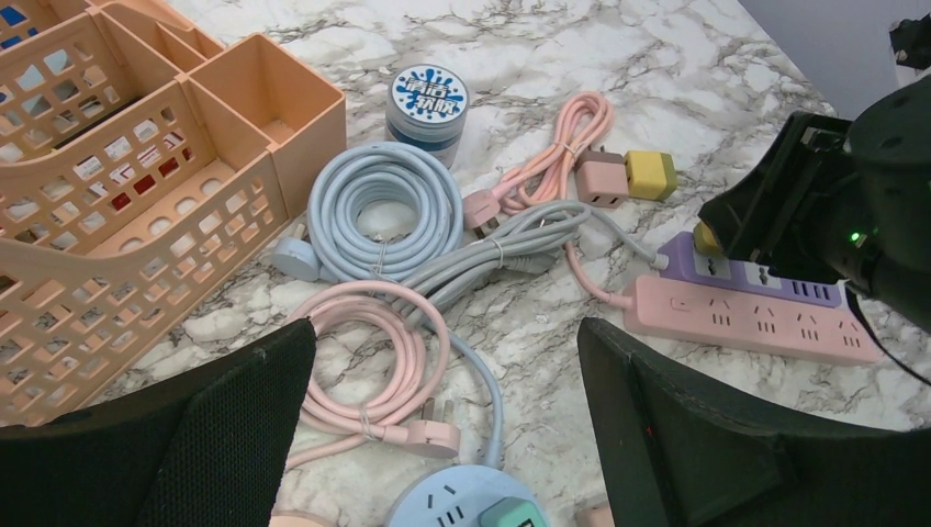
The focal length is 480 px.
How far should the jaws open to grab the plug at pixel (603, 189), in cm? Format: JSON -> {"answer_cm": 4.5}
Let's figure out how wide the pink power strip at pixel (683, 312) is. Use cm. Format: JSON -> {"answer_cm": 4.8}
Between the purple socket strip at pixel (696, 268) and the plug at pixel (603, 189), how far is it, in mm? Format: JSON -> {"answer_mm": 104}
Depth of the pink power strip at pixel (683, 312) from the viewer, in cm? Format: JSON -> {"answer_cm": 38.2}
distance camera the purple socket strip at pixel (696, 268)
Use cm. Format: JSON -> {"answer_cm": 40.1}
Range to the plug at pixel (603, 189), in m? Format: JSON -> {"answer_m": 0.423}
